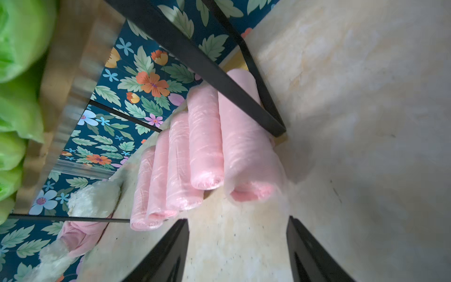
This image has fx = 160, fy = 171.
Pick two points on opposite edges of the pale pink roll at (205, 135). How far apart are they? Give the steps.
Physical span ~ 13.7 cm
Edge pixels: (203, 85), (208, 189)
Span in the image = sqrt((208 - 203)**2 + (189 - 85)**2) = 104 px
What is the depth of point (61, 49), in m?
0.075
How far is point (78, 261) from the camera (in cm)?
58.0
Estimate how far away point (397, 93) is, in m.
0.123
